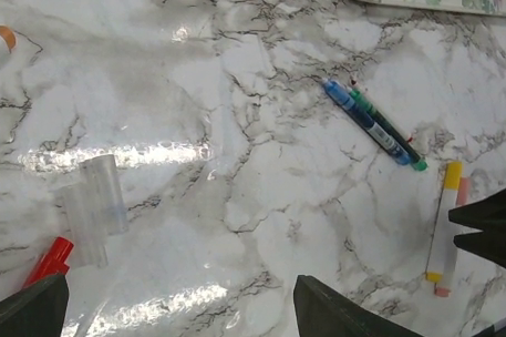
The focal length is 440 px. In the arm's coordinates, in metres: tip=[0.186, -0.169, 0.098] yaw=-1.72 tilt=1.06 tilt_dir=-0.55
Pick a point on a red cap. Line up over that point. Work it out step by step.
Red cap: at (52, 264)
Going straight down, the gripper lands at: (90, 278)
Gap right in the image ≈ -0.022 m
Gap up in the image ≈ 0.007 m
Image right, in the arm's axes = (cos(yaw), sin(yaw)) = (cos(-1.72), sin(-1.72)) = (-0.149, -0.989)
Image up, in the arm's axes = (-sin(yaw), cos(yaw)) = (0.989, -0.149)
Move = gap right × image right + gap up × image up = -0.022 × (-0.149, -0.989) + 0.007 × (0.989, -0.149) = (0.010, 0.021) m
New position = tip + move = (0.186, -0.169) + (0.010, 0.021) = (0.196, -0.148) m
Distance to move = √(0.010² + 0.021²) = 0.023 m
Lined up before moving (within 0.02 m)? 0.023 ≥ 0.02, so no
